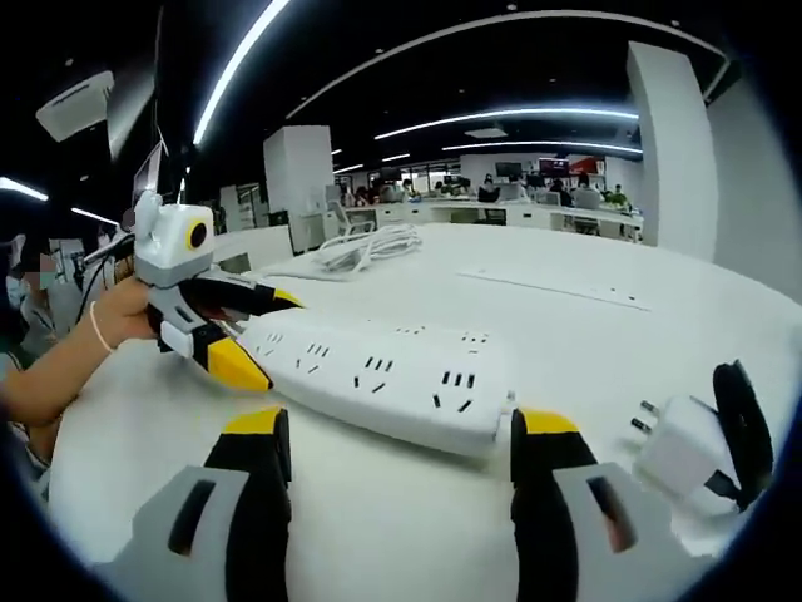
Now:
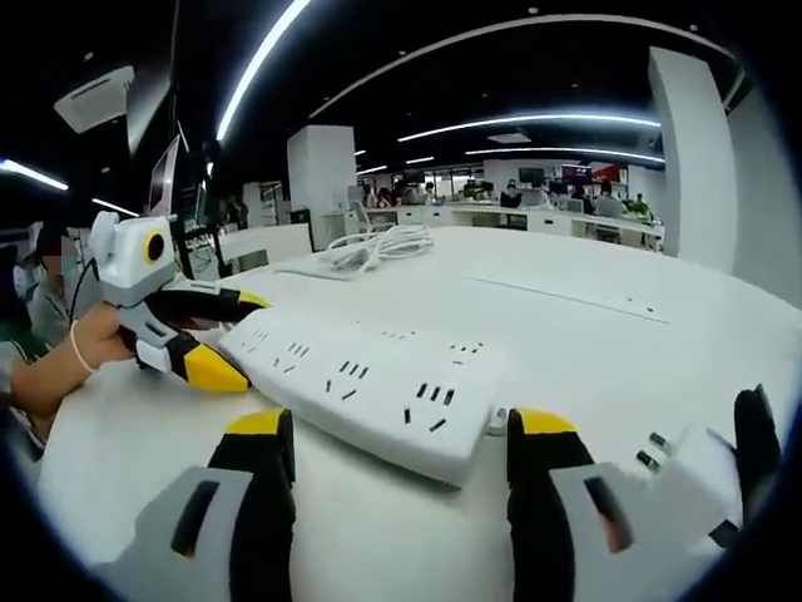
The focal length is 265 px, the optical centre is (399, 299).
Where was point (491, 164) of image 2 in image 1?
[468, 160]
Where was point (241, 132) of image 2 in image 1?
[218, 135]
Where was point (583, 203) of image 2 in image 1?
[560, 196]
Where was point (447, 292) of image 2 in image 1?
[442, 289]
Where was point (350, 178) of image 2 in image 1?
[327, 178]
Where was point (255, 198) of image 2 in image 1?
[232, 202]
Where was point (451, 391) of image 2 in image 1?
[472, 376]
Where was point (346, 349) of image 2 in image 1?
[367, 346]
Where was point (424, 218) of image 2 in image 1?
[403, 216]
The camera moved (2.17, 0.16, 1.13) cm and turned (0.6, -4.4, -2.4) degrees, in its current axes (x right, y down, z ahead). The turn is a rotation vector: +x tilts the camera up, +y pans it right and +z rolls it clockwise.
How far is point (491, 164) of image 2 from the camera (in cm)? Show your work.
In image 1: (468, 160)
Lens distortion: too large to triangulate
Depth ≈ 482.6 cm
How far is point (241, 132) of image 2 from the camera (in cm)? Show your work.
In image 1: (218, 135)
Lens distortion: too large to triangulate
Depth ≈ 348.4 cm
